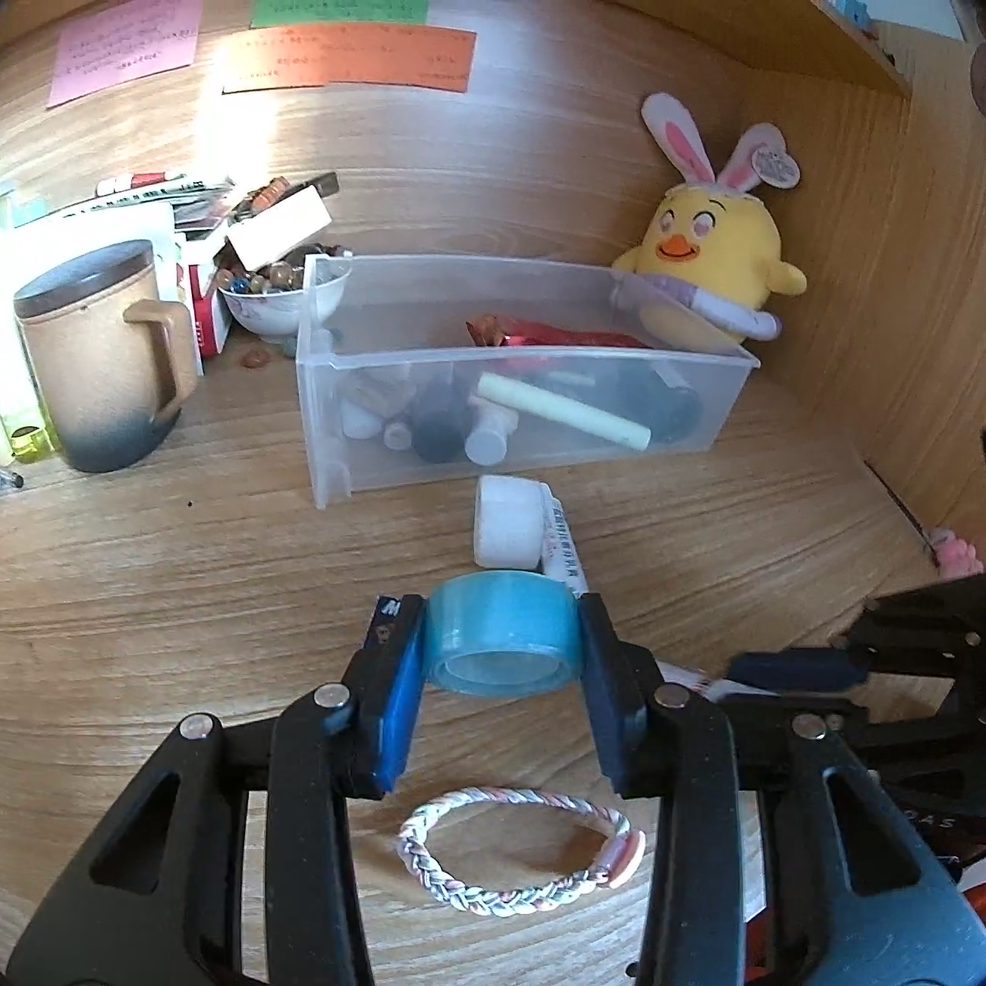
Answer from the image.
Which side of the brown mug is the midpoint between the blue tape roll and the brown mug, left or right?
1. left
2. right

2

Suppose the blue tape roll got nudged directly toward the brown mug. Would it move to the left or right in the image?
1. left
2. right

1

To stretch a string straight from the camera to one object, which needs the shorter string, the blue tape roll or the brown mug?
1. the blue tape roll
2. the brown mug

1

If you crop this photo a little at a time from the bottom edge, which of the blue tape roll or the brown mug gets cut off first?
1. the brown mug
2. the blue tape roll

2

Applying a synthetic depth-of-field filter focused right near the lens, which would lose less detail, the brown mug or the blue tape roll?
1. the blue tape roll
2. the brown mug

1

